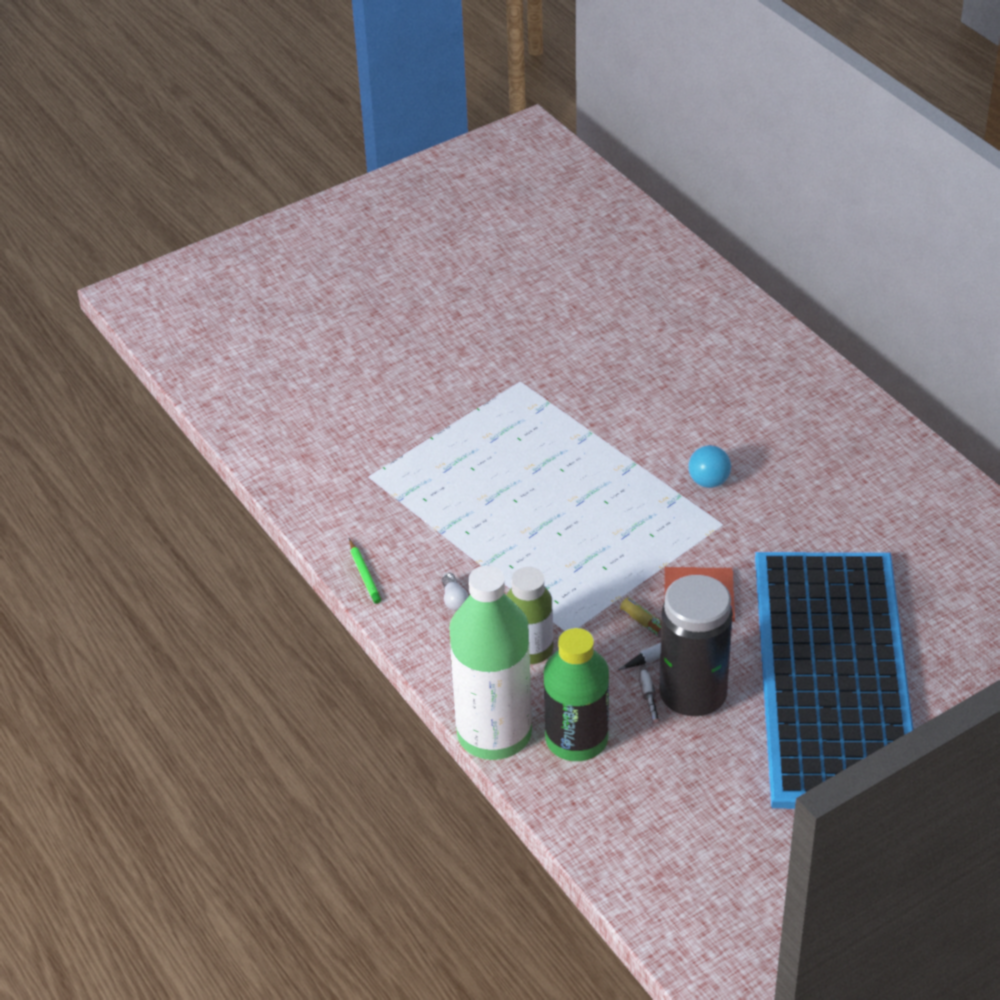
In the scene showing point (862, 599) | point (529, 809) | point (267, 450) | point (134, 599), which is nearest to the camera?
point (529, 809)

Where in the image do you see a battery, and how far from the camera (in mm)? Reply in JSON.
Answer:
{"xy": [641, 616], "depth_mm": 2023}

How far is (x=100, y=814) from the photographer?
2866mm

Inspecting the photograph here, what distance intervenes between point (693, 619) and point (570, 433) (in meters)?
0.414

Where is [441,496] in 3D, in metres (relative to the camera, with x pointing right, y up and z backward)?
(-0.059, 0.004, -2.164)

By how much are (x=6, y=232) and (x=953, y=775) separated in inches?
106.50

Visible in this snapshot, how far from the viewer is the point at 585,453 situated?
7.227 feet

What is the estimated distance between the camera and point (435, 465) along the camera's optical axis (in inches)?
86.49

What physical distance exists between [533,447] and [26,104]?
2187 mm

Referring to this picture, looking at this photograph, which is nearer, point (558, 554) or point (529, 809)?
point (529, 809)

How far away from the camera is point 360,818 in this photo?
2.849 m

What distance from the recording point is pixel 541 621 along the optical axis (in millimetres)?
1964

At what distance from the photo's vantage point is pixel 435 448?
2.215 metres

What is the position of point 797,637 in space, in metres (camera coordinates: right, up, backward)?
(0.276, -0.127, -1.993)

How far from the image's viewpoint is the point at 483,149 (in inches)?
101.85

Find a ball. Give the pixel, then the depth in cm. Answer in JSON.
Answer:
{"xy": [709, 466], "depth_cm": 213.2}

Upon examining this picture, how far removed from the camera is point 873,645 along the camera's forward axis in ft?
6.520

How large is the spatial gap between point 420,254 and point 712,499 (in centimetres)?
50.7

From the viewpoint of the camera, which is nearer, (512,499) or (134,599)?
(512,499)
